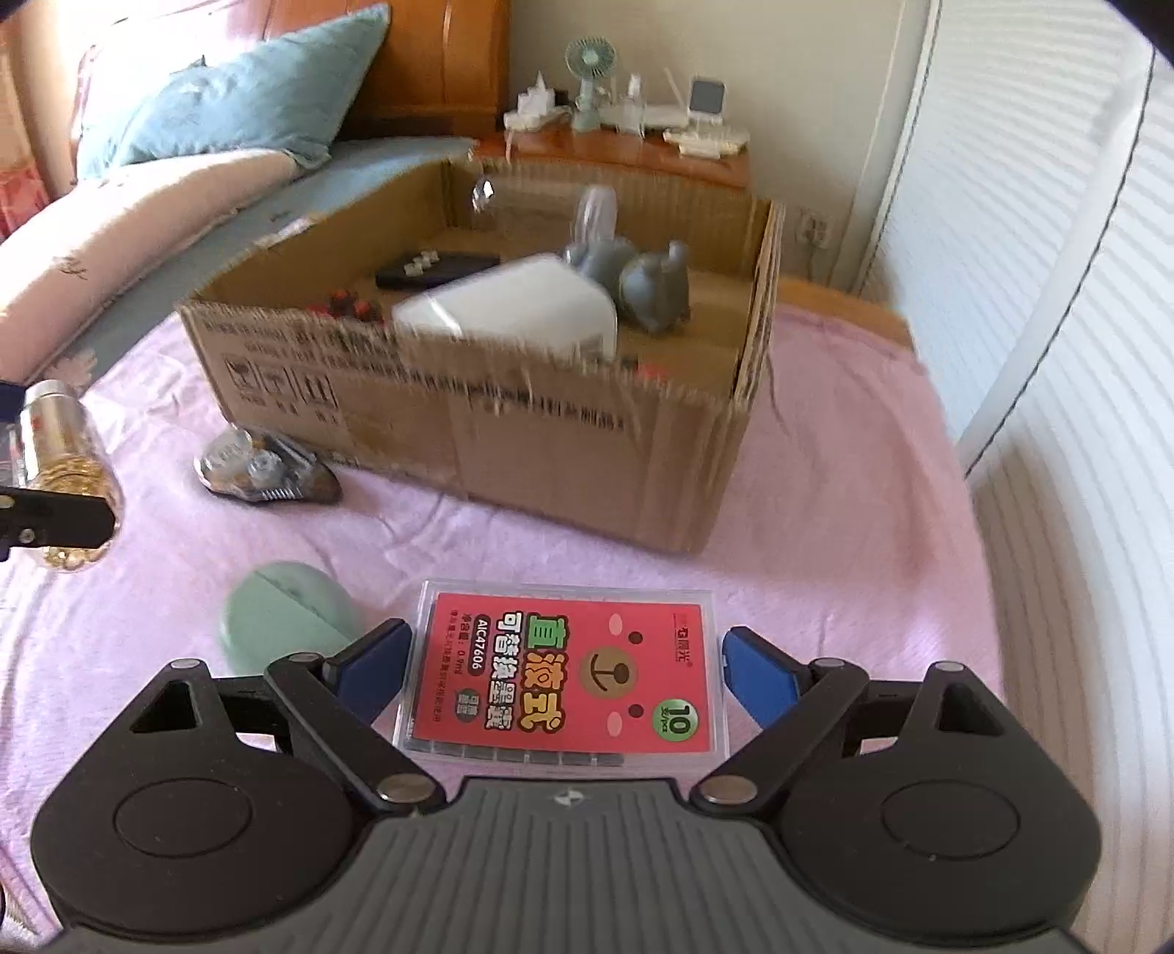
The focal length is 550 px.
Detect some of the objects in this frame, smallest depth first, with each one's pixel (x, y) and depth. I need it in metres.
- green round object: [674, 721], 0.120 m
- green round object: [279, 610], 0.166 m
- cardboard box: [613, 450], 0.175 m
- white plastic container: [538, 301], 0.224 m
- gray plush toy: [651, 292], 0.257 m
- green desk fan: [592, 60], 0.784 m

